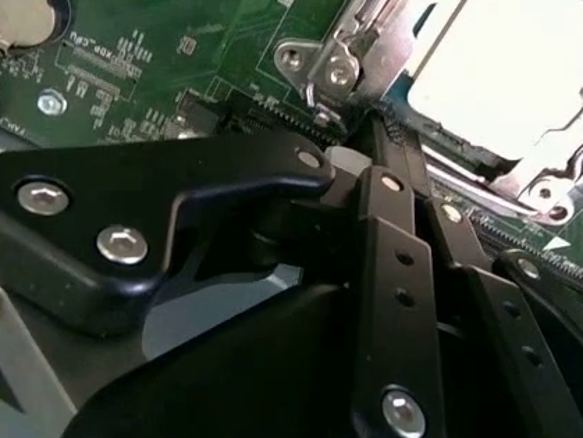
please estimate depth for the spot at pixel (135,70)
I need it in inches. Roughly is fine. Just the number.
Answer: 6
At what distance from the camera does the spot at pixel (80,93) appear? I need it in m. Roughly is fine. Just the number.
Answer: 0.16
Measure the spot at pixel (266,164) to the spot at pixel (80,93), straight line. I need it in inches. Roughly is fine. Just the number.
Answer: 3
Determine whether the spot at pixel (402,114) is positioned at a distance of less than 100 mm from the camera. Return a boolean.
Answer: False
